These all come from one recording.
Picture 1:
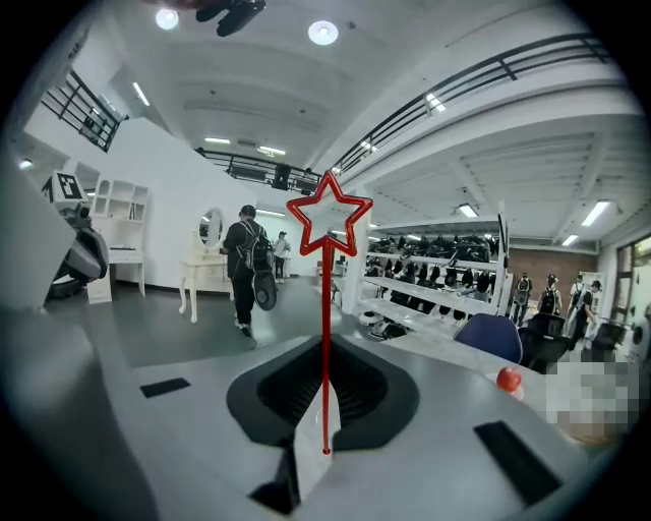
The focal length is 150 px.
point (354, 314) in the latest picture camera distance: 2.73 m.
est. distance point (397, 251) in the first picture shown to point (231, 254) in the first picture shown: 2.54 m.
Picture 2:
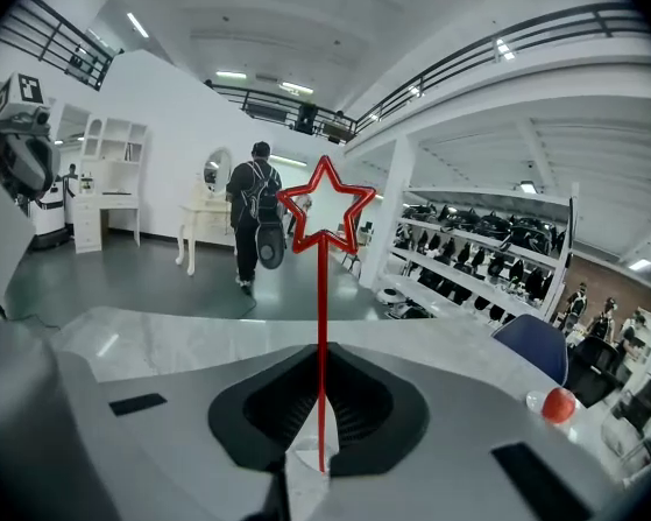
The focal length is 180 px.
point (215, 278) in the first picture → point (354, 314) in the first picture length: 2.35 m.
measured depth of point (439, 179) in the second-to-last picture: 2.24 m.
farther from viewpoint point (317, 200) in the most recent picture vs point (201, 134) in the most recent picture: Point (317, 200) in the most recent picture.
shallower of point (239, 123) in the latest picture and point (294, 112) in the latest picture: Point (239, 123) in the latest picture.
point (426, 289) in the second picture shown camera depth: 2.32 m.
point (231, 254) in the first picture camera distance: 1.72 m.
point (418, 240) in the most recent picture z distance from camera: 2.62 m.
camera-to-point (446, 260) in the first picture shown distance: 1.36 m.
